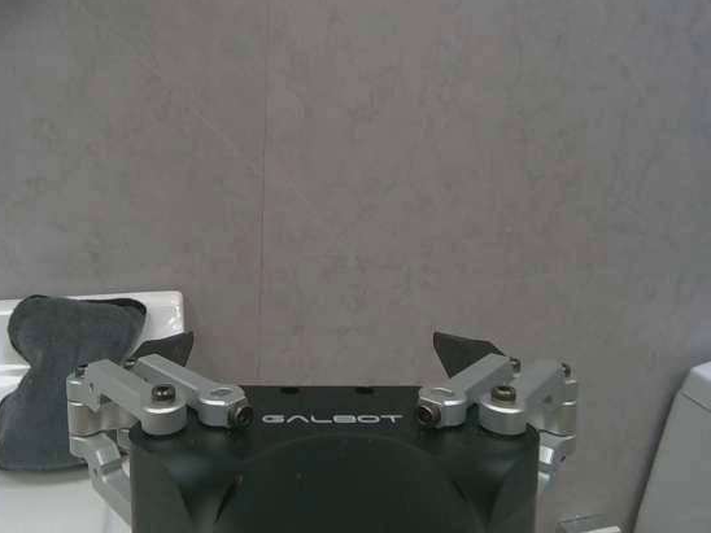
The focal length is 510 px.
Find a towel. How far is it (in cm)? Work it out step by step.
Pixel: (56, 379)
Edge pixels: (51, 471), (80, 299)
Apparent size = √((80 − 51)² + (471 − 299)²) = 174 px
Physical size ≈ 13.7 cm
Distance from the camera = focal length × physical size / apparent size = 510 × 13.7 / 174 = 40.2 cm
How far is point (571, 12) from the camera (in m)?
0.505
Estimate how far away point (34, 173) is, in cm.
44.0
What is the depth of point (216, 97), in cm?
45.6
